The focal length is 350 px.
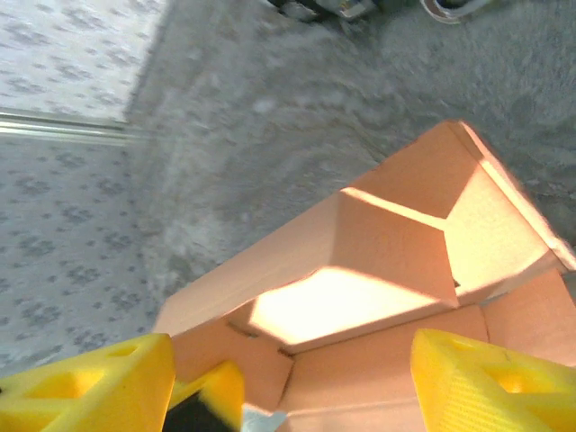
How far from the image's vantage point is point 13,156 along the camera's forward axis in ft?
2.073

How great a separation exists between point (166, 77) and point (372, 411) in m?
0.516

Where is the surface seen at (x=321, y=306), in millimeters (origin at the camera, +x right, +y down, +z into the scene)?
(19, 52, 202)

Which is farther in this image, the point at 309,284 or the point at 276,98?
the point at 276,98

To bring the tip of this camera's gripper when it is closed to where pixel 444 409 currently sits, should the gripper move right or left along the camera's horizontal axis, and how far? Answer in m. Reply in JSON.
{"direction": "right", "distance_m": 0.033}

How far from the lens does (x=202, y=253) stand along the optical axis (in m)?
0.454

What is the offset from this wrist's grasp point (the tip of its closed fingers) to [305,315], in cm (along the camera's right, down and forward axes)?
(0.9, 2.5, 12.0)

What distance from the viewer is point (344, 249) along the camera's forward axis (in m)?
0.116

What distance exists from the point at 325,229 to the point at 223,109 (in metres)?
0.313

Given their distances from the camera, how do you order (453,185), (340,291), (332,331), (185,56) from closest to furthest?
(453,185)
(340,291)
(332,331)
(185,56)

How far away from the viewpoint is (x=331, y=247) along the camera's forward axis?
115 mm

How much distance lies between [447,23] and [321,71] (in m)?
0.101

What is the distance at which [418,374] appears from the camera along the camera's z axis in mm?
90

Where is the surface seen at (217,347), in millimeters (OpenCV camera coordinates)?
(-46, 85, 226)

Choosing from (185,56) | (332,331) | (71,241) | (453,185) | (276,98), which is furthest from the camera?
(71,241)

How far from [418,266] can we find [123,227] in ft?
2.249

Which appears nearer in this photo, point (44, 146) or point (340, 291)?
point (340, 291)

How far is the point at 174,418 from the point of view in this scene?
183mm

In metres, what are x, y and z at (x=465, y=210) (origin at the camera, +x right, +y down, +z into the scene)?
(0.065, -0.002, 0.128)

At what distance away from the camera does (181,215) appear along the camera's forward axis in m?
0.502

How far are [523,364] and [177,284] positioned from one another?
50.7cm

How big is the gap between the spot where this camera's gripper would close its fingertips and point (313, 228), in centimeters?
5.0

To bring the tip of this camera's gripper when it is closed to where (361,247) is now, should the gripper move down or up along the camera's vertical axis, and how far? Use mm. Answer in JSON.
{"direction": "up", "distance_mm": 25}

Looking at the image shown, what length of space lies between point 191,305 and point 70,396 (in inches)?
4.27

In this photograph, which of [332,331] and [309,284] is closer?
[309,284]

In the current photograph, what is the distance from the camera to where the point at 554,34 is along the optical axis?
160mm

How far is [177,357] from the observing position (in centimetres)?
20.9
